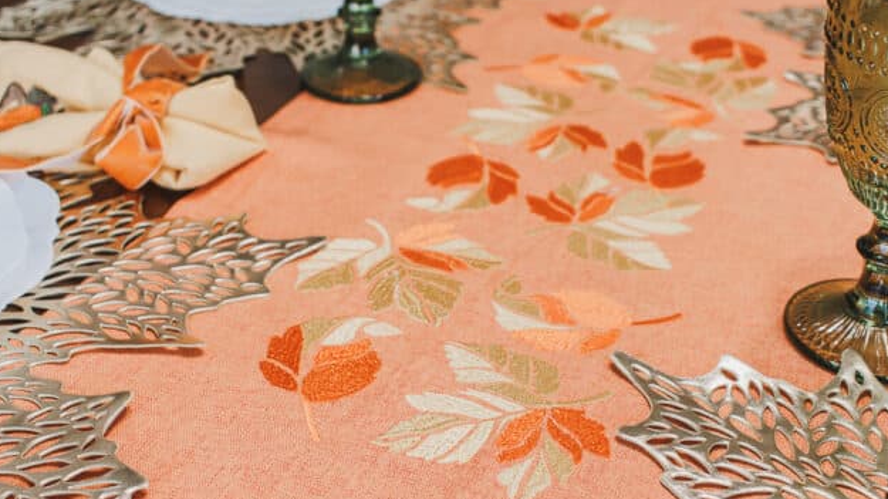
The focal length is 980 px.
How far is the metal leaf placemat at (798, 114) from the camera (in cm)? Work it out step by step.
Edges: (790, 6), (790, 145)
Real size ≈ 11.6 cm
Size in the image = 145 - 6 = 139 px
Distance = focal length · real size / size in the image = 980 · 11.6 / 139 = 81.8 cm
